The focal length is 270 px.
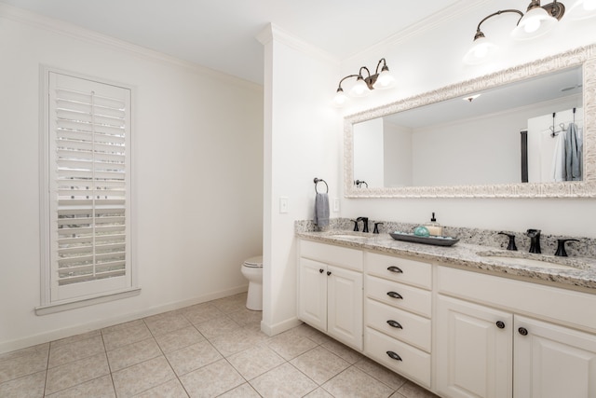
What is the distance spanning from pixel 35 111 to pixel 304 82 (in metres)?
2.19

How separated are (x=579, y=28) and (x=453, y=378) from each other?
6.68 feet

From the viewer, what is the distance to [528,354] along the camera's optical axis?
1169mm

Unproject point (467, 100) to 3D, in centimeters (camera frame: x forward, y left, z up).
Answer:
(190, -122, 71)

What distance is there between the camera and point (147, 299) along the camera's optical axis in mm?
2605

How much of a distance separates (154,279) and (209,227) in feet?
2.42

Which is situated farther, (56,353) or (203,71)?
(203,71)

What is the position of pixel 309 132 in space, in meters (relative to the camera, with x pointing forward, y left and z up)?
(2.51, -0.11, 0.62)

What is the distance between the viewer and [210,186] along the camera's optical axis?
305 centimetres

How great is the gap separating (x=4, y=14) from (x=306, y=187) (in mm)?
2646

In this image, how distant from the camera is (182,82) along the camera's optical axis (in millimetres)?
2822

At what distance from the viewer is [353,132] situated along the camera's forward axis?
264 cm

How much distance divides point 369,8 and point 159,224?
2.65 metres

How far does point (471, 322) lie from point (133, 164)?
9.34 feet

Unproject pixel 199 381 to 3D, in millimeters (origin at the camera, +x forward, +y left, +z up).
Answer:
(1678, 621, -1153)

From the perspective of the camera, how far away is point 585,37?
146 centimetres

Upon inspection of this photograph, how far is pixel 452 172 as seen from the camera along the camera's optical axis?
1969 mm

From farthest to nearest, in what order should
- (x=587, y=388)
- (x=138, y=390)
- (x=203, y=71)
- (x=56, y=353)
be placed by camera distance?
(x=203, y=71)
(x=56, y=353)
(x=138, y=390)
(x=587, y=388)

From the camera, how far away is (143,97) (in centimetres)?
259

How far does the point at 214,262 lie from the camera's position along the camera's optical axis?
307 cm

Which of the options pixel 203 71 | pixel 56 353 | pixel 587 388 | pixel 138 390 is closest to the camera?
pixel 587 388

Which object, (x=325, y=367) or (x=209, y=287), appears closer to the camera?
(x=325, y=367)

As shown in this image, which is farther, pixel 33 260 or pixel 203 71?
pixel 203 71
